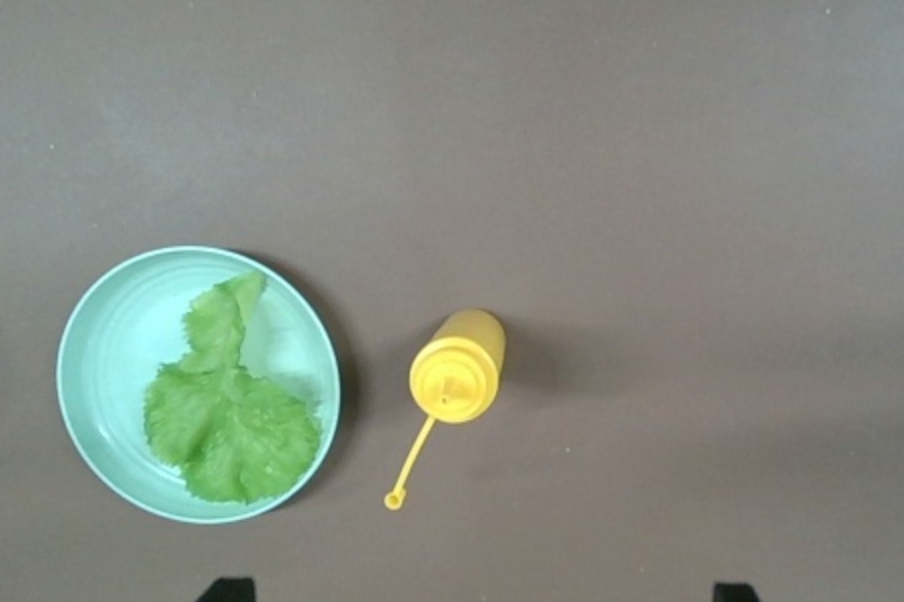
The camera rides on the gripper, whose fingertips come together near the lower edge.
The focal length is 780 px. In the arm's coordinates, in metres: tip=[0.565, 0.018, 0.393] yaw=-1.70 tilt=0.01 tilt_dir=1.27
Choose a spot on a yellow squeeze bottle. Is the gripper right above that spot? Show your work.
Yellow squeeze bottle: pixel (455, 371)
Where the gripper would land: (530, 339)
Offset right in the picture ≈ -0.037 m
Offset up in the picture ≈ 0.004 m
Picture right, in the arm's axes = (cos(yaw), sin(yaw)) = (cos(-1.70), sin(-1.70)) = (-0.129, -0.992)
Picture up, in the arm's axes = (-sin(yaw), cos(yaw)) = (0.992, -0.129)
Move = offset right * picture right + offset up * picture up = -0.037 * (-0.129, -0.992) + 0.004 * (0.992, -0.129) = (0.009, 0.036) m
New position = tip + move = (0.565, 0.018) + (0.009, 0.036) = (0.574, 0.054) m
Distance to move = sqrt(0.009^2 + 0.036^2) = 0.037 m
Lined up (within 0.02 m)? 0.037 >= 0.02, so no
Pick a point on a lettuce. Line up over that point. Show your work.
Lettuce: pixel (243, 441)
Where the gripper would land: (530, 339)
Offset right in the picture ≈ -0.208 m
Offset up in the picture ≈ -0.069 m
Picture right, in the arm's axes = (cos(yaw), sin(yaw)) = (cos(-1.70), sin(-1.70)) = (-0.129, -0.992)
Picture up, in the arm's axes = (-sin(yaw), cos(yaw)) = (0.992, -0.129)
Move = offset right * picture right + offset up * picture up = -0.208 * (-0.129, -0.992) + (-0.069) * (0.992, -0.129) = (-0.042, 0.215) m
New position = tip + move = (0.565, 0.018) + (-0.042, 0.215) = (0.523, 0.233) m
Distance to move = sqrt((-0.042)^2 + 0.215^2) = 0.219 m
Lined up before moving (within 0.02 m)? 0.219 >= 0.02, so no
